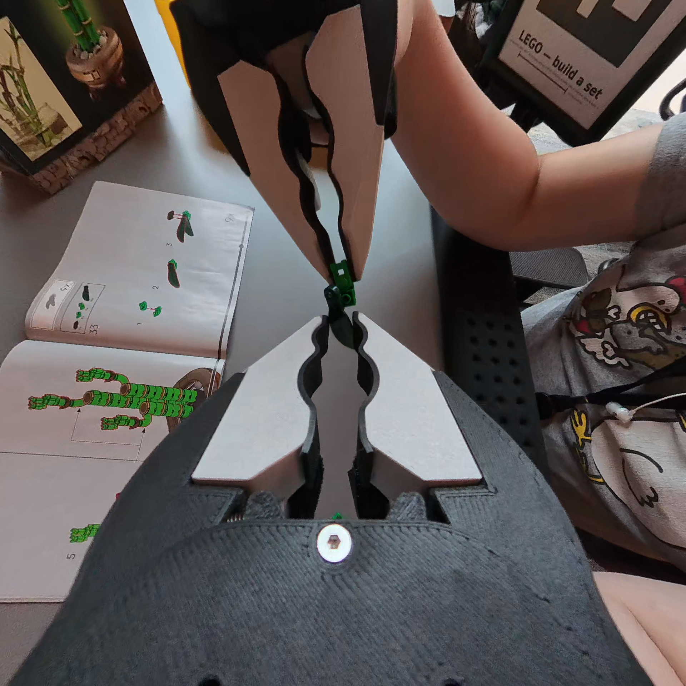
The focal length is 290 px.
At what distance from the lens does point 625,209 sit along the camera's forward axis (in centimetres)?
27.1

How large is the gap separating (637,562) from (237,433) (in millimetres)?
611

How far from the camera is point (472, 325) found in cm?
32.7

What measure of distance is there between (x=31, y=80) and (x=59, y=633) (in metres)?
0.42

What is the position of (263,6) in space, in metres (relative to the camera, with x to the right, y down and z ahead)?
(-0.031, -0.131, 0.112)

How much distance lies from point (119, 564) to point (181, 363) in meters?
0.26

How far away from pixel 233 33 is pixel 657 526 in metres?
0.45

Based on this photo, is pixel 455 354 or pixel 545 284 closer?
pixel 455 354

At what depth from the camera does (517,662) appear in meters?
0.04

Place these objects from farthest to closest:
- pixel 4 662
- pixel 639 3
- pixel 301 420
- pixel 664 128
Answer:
pixel 639 3
pixel 664 128
pixel 4 662
pixel 301 420

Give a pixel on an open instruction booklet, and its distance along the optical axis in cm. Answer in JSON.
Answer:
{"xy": [130, 297], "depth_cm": 28.8}

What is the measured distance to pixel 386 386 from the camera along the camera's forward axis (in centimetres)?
8.9

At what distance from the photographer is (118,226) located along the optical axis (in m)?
0.31

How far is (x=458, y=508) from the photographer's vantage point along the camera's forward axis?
5.9cm

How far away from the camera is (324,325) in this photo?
0.403 ft

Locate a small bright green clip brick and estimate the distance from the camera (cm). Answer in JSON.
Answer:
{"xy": [343, 280], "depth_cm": 13.9}

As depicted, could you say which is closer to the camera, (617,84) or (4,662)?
(4,662)

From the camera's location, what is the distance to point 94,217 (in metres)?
0.31

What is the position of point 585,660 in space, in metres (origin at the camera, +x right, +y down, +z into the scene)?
(0.032, 0.042, 0.038)
